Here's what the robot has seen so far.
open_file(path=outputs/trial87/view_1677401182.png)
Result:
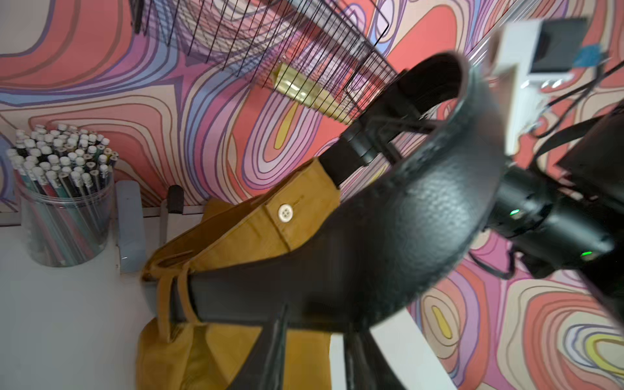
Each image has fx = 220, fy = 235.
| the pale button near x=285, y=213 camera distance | 20 centimetres |
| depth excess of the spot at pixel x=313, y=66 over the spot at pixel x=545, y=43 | 29 centimetres |
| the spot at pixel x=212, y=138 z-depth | 45 centimetres |
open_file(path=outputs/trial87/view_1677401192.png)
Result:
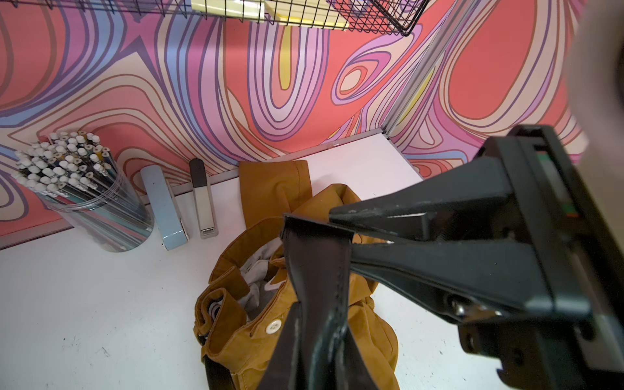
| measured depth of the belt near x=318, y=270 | 9 centimetres |
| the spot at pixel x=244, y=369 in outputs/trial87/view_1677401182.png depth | 6 centimetres |
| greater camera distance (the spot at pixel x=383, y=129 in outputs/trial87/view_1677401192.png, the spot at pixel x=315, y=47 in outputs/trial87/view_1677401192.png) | the spot at pixel x=383, y=129 in outputs/trial87/view_1677401192.png |
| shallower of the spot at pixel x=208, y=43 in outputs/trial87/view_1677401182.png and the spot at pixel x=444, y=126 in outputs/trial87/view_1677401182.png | the spot at pixel x=444, y=126 in outputs/trial87/view_1677401182.png |
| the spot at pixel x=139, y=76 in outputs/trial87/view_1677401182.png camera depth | 31 centimetres |
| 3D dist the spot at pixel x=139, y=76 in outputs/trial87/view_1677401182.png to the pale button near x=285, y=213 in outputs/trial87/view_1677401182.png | 30 centimetres |
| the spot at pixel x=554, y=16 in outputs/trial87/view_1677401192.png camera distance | 44 centimetres |
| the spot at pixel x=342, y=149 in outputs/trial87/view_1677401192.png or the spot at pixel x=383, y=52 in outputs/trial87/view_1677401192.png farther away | the spot at pixel x=342, y=149 in outputs/trial87/view_1677401192.png |
